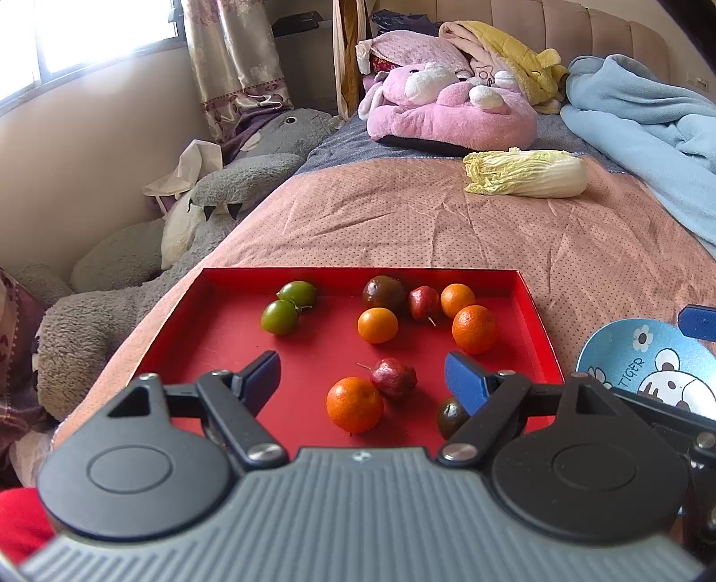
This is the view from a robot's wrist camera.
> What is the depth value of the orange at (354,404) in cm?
20.5 cm
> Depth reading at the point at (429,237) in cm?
40.9 cm
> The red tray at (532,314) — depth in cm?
26.5 cm
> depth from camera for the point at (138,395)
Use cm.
7.7 cm
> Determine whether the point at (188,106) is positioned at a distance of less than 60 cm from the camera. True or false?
false
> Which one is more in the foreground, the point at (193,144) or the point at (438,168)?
the point at (438,168)
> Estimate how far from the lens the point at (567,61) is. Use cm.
130.8 cm
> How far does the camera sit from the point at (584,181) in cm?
43.1 cm
